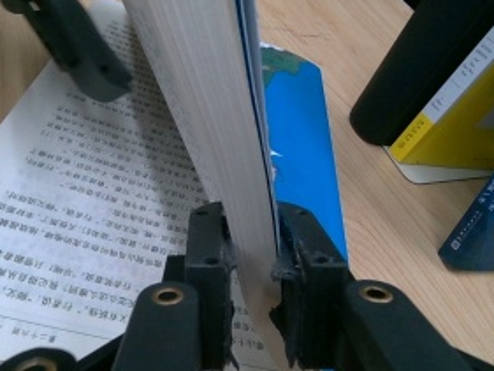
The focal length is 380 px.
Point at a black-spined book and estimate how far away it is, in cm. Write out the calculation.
Location: (450, 55)
Edge pixels: (401, 34), (449, 75)
Apparent size = √((449 - 401)² + (75 - 34)²) = 63 px
Physical size ≈ 4.2 cm
Distance from the camera = focal length · physical size / apparent size = 380 · 4.2 / 63 = 25.3 cm
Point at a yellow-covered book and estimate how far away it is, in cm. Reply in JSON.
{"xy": [493, 118], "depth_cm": 26.6}
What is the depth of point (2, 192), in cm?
15.6
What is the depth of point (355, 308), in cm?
6.5
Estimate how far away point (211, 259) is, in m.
0.077
